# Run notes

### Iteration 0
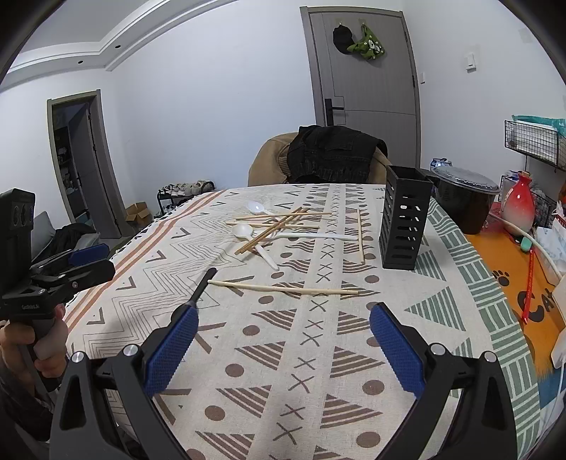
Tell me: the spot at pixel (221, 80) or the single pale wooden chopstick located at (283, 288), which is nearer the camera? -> single pale wooden chopstick located at (283, 288)
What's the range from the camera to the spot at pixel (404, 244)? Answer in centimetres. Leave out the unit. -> 24.4
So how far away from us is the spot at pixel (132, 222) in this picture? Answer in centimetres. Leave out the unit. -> 229.0

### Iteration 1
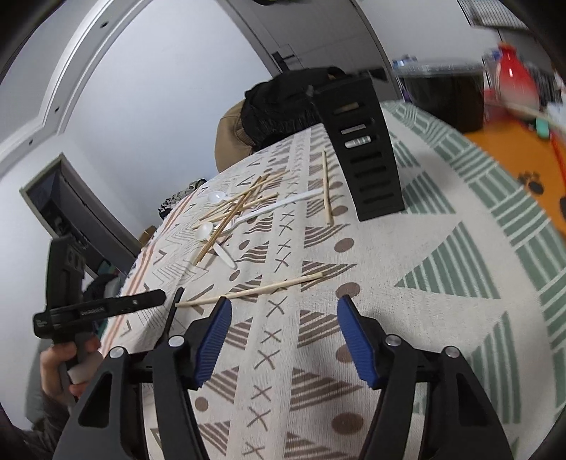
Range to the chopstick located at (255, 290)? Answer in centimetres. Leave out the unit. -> 19.4
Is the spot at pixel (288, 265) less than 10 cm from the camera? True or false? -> False.
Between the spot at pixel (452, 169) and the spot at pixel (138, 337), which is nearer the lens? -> spot at pixel (452, 169)

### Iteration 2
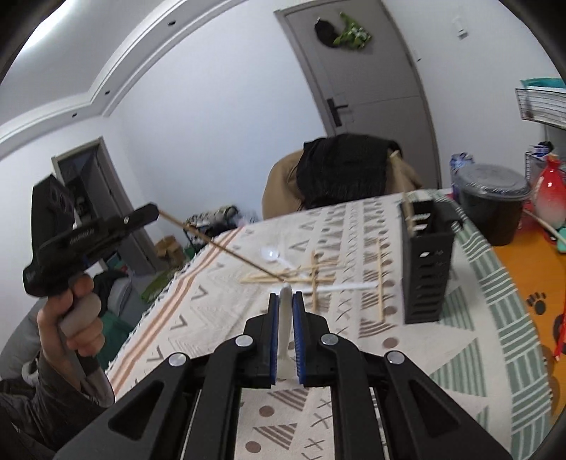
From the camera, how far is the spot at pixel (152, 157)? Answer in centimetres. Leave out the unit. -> 200.7
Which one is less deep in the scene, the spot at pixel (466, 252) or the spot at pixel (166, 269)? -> spot at pixel (466, 252)

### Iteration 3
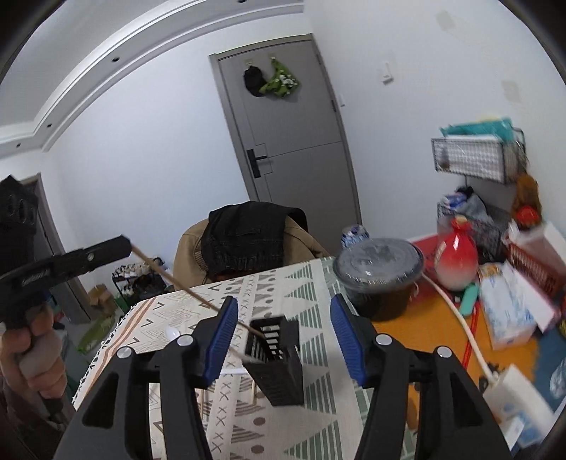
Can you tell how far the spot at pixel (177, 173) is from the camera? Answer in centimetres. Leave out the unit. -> 162.2
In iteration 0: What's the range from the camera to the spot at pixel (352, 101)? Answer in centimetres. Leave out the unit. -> 140.1

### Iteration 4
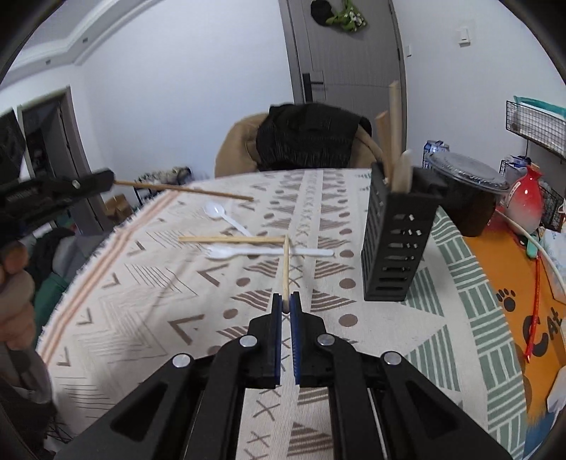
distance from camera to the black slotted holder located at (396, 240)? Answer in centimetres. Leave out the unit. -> 16.1
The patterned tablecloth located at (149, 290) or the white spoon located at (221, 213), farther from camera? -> white spoon
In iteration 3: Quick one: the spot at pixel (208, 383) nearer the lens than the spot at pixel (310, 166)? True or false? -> True.
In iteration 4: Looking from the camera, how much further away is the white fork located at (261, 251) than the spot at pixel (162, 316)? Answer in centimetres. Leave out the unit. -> 7.0
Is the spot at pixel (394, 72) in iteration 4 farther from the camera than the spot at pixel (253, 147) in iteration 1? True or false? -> True.
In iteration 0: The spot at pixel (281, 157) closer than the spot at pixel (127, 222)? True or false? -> True.
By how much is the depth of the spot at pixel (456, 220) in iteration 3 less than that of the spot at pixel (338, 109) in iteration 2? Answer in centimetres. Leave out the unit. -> 109.4
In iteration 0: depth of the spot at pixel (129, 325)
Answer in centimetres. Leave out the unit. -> 22.1
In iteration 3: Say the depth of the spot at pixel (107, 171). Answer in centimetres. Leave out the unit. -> 152.2
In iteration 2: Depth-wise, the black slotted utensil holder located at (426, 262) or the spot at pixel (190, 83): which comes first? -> black slotted utensil holder located at (426, 262)
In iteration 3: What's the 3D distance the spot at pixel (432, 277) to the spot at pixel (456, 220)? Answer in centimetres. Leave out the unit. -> 15.0
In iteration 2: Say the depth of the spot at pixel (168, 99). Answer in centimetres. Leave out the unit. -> 160.8
